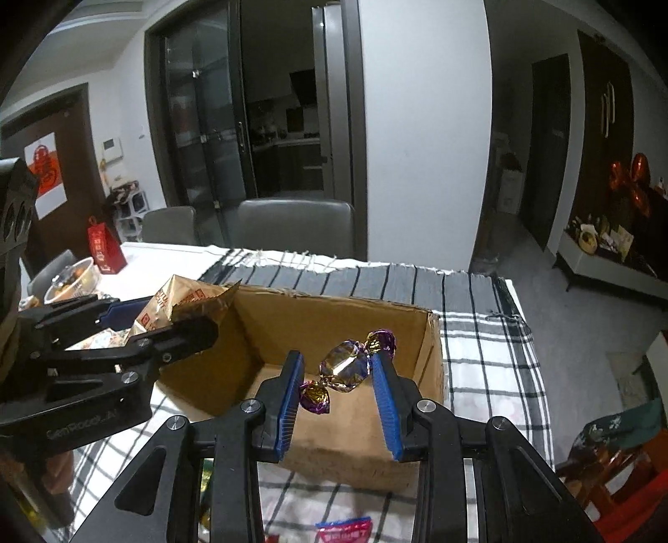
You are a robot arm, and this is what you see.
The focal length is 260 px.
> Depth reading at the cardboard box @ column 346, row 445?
0.258 m
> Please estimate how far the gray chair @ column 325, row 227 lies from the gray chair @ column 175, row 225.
0.562 m
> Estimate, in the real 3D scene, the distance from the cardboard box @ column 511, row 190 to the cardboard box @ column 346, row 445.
3.434 m
